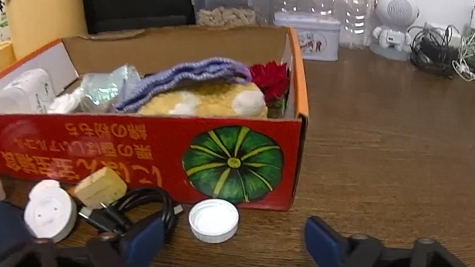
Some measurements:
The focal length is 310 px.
Hey, how would you shift the round white cap at 50,216 so it ends up where the yellowish block at 99,187 is? Use the camera's left/right, up/down and forward/back. In centimeters, please.
Answer: right by 3.6 centimetres; up by 2.0 centimetres; forward by 1.0 centimetres
Which vertical direction in the frame gets the white robot speaker over to the white bottle cap at 214,220?
Answer: down
The white robot speaker is fixed. To meet it, should the white bottle cap at 214,220 go farther from the camera or closer to the camera? Reply with one of those two words.
Answer: farther
Is the width of the white bottle cap at 214,220 smaller than 5 centimetres? Return a boolean.
Answer: true
